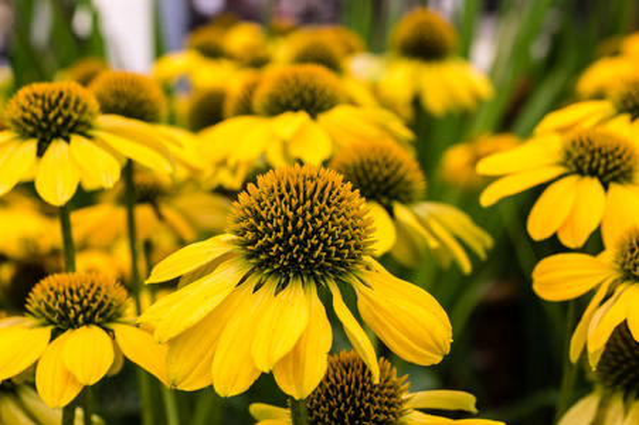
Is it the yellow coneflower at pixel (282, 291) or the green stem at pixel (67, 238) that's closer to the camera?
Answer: the yellow coneflower
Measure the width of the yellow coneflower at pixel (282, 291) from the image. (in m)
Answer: approx. 0.080 metres
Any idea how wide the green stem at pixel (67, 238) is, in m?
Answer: approx. 0.003 metres
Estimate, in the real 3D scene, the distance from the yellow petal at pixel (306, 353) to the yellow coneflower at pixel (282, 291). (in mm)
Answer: approx. 26 millimetres
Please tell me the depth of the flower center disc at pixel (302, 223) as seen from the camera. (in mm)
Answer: approx. 328 millimetres
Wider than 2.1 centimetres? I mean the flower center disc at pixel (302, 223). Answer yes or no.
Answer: yes
